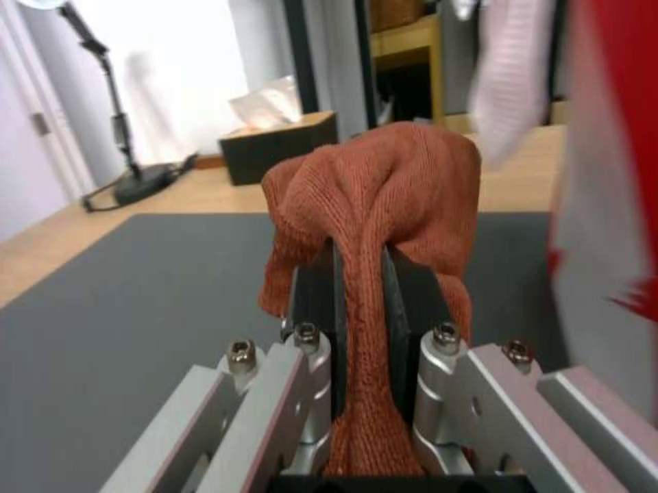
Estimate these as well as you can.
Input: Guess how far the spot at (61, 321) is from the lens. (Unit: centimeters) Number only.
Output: 46.7
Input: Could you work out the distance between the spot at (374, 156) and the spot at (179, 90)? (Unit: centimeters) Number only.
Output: 90.7
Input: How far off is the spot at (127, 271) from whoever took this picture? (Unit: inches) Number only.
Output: 21.1
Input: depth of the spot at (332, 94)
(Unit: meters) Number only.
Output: 1.009
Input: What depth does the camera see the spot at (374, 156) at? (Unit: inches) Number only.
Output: 5.6
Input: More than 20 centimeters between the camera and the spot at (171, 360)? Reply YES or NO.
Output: YES
